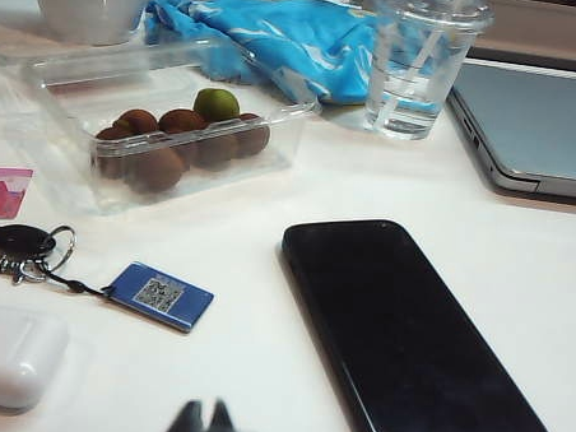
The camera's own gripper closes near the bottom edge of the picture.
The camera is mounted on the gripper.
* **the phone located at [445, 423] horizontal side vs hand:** right
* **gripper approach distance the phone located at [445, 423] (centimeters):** 10.7
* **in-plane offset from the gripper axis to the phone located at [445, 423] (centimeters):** 8.7 to the right / 12.9 down
